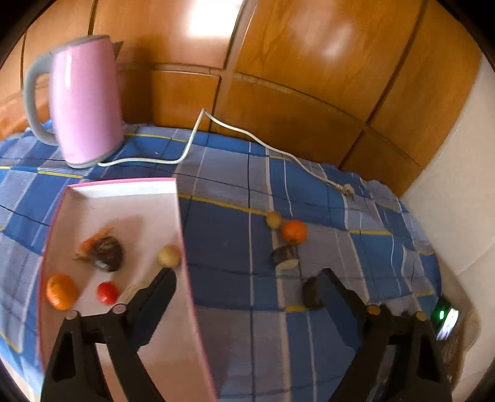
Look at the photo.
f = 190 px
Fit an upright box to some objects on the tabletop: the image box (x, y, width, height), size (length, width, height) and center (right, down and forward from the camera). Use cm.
- dark cylindrical vegetable piece: [89, 236, 34, 36], [4.0, 3.8, 2.8], [-15.6, 6.1, 16.5] cm
- dark cylindrical vegetable piece: [272, 245, 27, 25], [3.2, 2.5, 2.6], [4.8, 7.6, 23.7] cm

